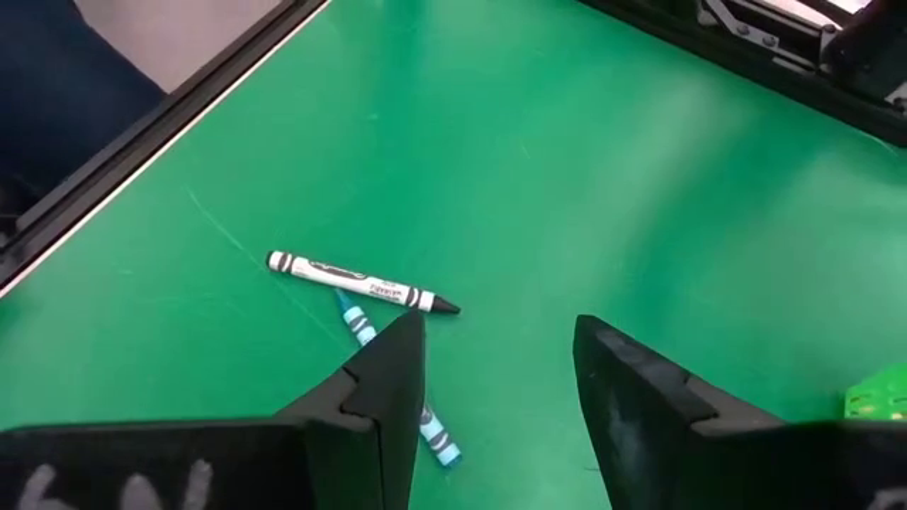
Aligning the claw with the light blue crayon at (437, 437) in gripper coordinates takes 2 cm to the left and 8 cm down.
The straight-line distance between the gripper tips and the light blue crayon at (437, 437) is 10 cm.
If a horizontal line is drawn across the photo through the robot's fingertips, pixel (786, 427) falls below it.
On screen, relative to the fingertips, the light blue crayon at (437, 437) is lower.
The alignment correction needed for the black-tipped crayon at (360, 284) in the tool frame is 6 cm to the left and 3 cm down.
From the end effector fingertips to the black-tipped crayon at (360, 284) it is 12 cm.
